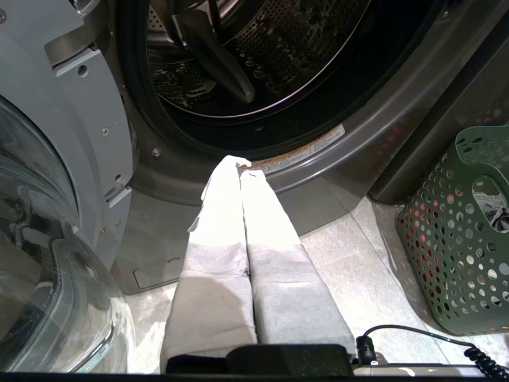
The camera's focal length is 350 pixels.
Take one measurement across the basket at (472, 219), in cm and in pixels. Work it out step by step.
Real size ~ 41.8 cm
Edge pixels: (472, 128), (472, 334)
Apparent size = 334 - 128 = 206 px
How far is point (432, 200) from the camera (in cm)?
74.9
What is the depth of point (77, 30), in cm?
24.4
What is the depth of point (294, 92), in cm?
64.3
